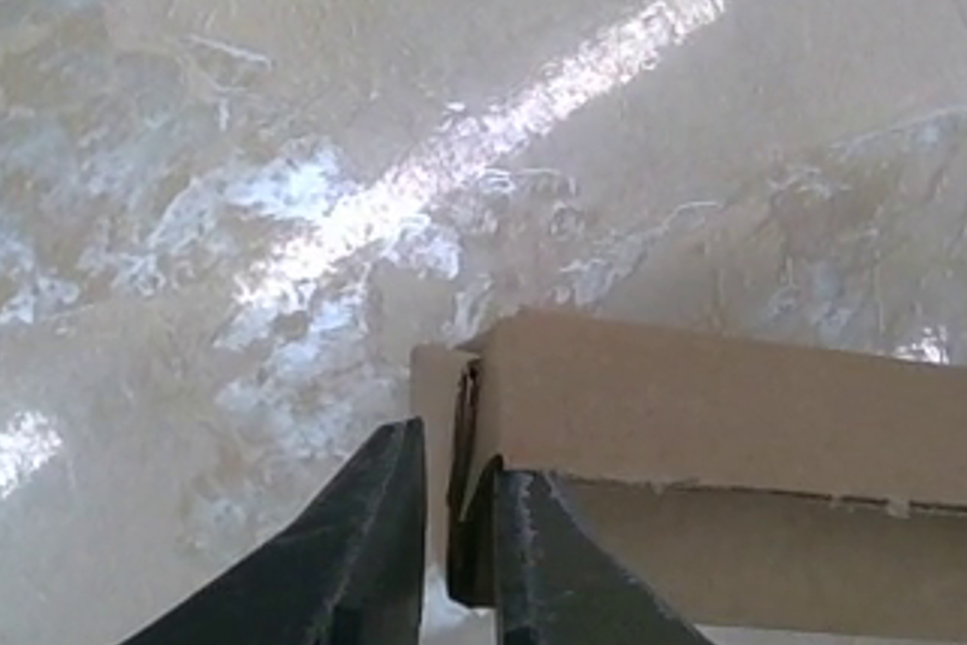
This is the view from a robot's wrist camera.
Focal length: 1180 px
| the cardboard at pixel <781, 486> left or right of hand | right |
